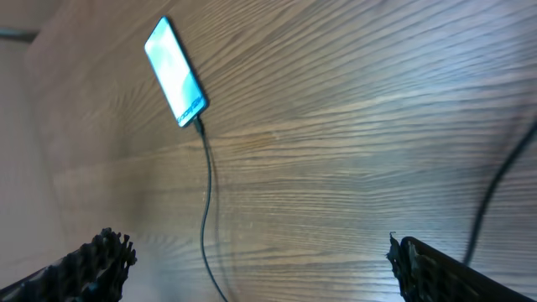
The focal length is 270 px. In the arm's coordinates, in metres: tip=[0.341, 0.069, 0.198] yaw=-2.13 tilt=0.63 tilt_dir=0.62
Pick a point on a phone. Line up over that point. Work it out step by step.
Phone: at (164, 50)
Where the gripper would land: (386, 150)
Gap right in the image ≈ -0.325 m
Gap up in the image ≈ 0.116 m
Image right, in the arm's axes = (cos(yaw), sin(yaw)) = (cos(-2.13), sin(-2.13)) = (-0.531, -0.848)
Image up, in the arm's axes = (-sin(yaw), cos(yaw)) = (0.848, -0.531)
Move = gap right × image right + gap up × image up = -0.325 × (-0.531, -0.848) + 0.116 × (0.848, -0.531) = (0.271, 0.214) m
Target = tip + move = (0.341, 0.069) + (0.271, 0.214) = (0.612, 0.283) m
Distance to move = √(0.271² + 0.214²) = 0.345 m
Lined up already (within 0.02 m)? 0.345 ≥ 0.02, so no
